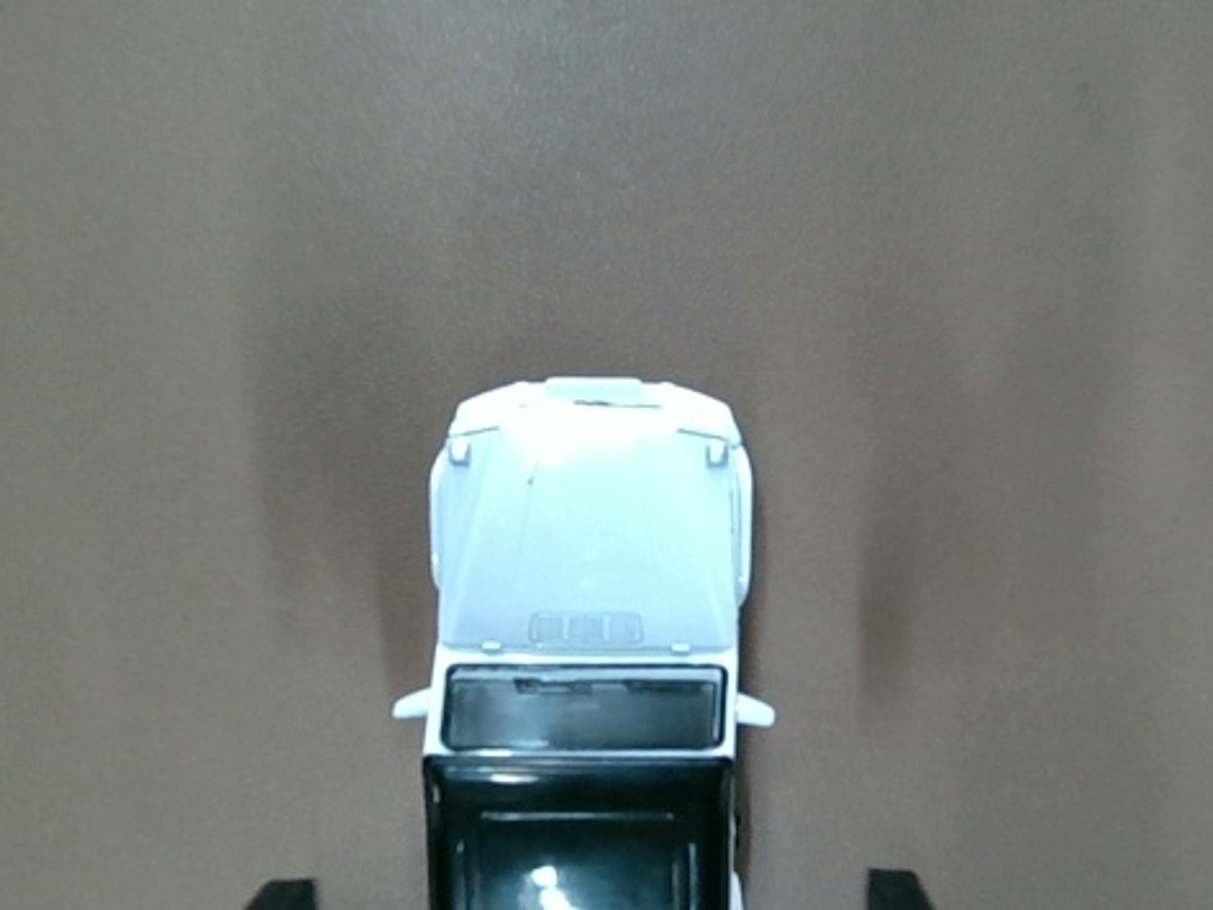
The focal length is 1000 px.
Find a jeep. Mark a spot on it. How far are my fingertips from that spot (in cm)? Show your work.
Where the fingertips would meet: at (596, 902), depth ≈ 16.4 cm
Jeep: at (585, 747), depth ≈ 13.8 cm
Forward = object depth − fingertip depth = 13.8 − 16.4 = -2.6 cm
Right of the fingertips ≈ 0.0 cm
Down from the fingertips ≈ -3.2 cm
Straight-line distance = √(forward² + right² + down²) = √((-2.6)² + 0.0² + (-3.2)²) = 4.1 cm
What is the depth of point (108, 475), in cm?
17.8
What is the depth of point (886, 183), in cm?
16.9
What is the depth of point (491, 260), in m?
0.172
